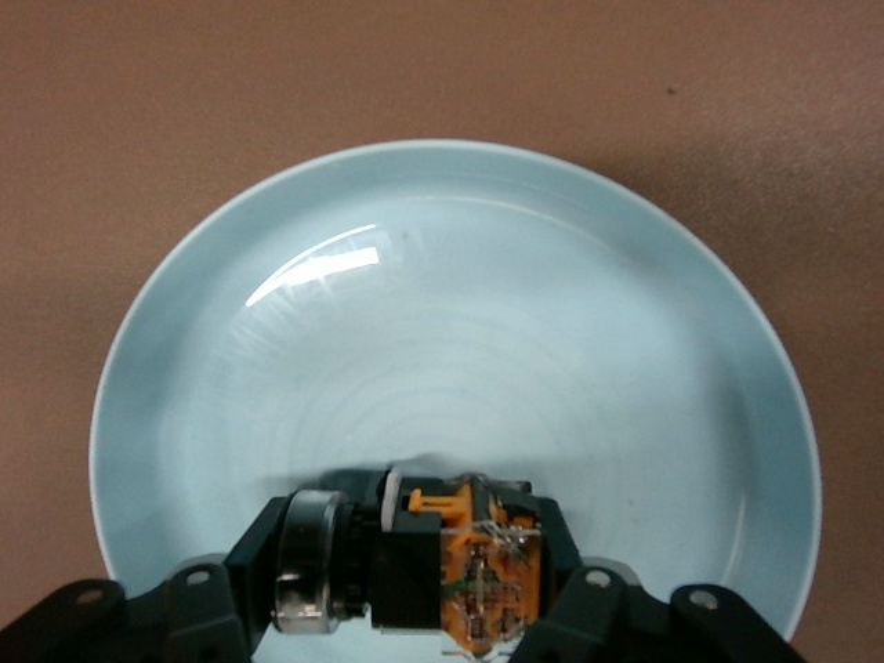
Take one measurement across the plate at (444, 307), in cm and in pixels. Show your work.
Real span ≈ 17.2 cm
Opposite edges: (109, 354), (802, 399)
Span in pixels = √((802 − 109)² + (399 − 354)²) = 694 px
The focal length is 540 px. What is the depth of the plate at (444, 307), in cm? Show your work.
Distance = focal length × real span ÷ span in pixels = 540 × 17.2 ÷ 694 = 13.4 cm
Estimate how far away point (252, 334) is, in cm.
14.8
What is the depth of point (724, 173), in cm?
13.4
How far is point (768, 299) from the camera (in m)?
0.138
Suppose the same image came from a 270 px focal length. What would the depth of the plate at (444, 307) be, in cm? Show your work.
Distance = focal length × real span ÷ span in pixels = 270 × 17.2 ÷ 694 = 6.7 cm
